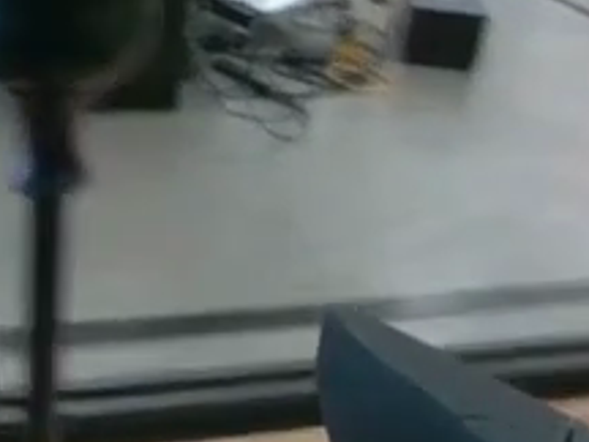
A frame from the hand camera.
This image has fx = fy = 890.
line length the surface at <276, 61> to the surface at <257, 336> (meters) = 1.5
viewer distance to the surface at <211, 200> (meters) = 2.4
deeper of the surface at <227, 276> and the surface at <295, 28> = surface at <295, 28>
the surface at <486, 211> → the surface at <227, 276> length (meters) = 0.8
greater camera distance (the surface at <257, 336>, the surface at <486, 211>) = surface at <486, 211>
3D distance between the surface at <211, 200> and the surface at <295, 28> (meters) = 1.0
depth of the surface at <276, 61> (meters) = 3.2
the surface at <353, 257> distance from lens (meters) = 2.3
